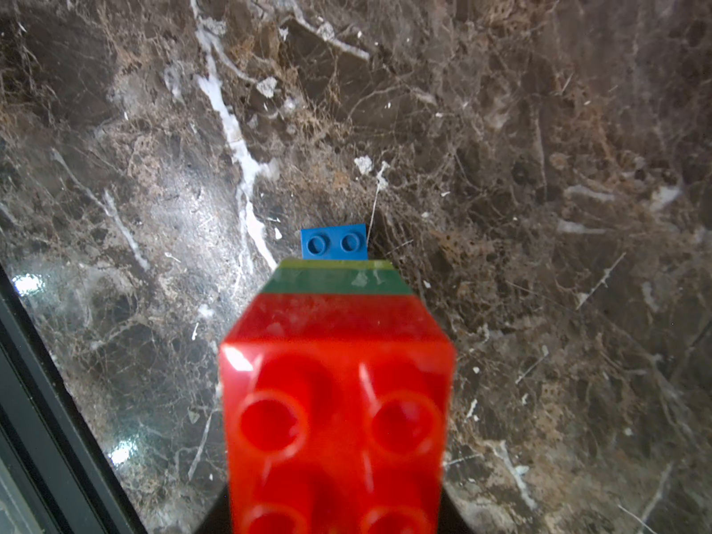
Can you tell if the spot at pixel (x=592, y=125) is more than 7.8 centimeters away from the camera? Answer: yes
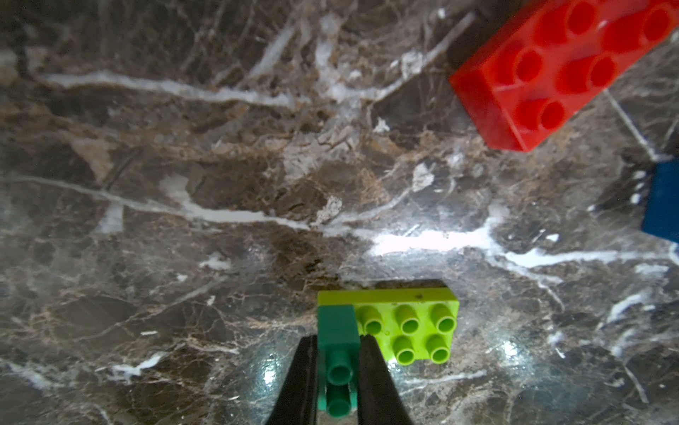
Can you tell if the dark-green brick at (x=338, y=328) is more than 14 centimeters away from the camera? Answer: no
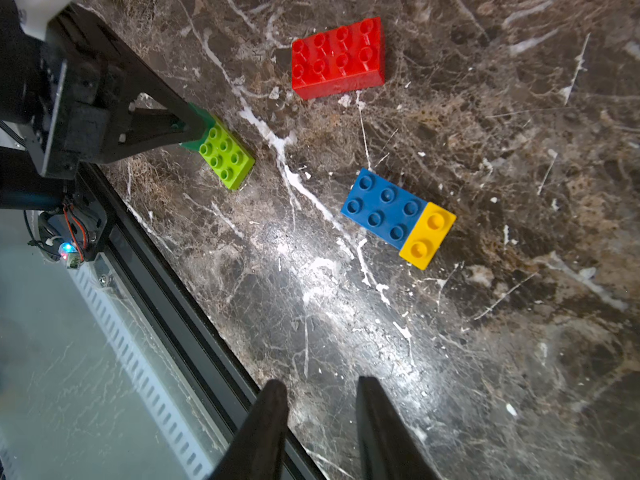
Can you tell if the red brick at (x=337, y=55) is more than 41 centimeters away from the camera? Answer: no
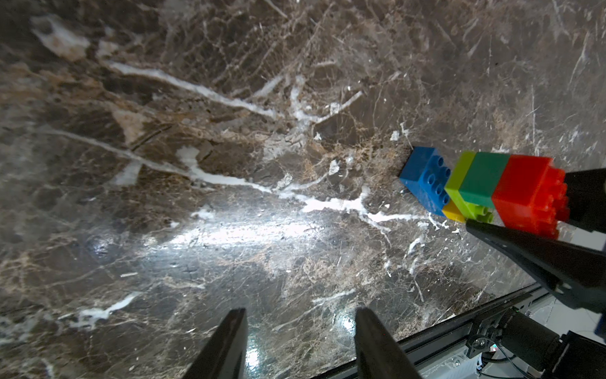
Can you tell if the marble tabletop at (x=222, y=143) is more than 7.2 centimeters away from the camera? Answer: yes
